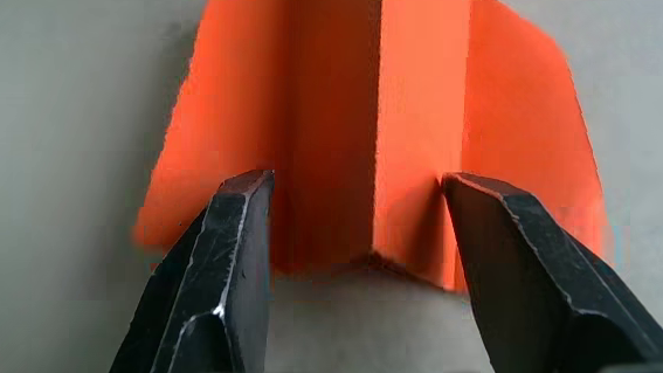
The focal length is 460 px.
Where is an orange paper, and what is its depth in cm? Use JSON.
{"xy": [363, 74], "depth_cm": 9.3}
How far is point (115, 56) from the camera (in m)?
0.135
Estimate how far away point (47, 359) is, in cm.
9.2
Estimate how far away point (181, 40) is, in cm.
13.9
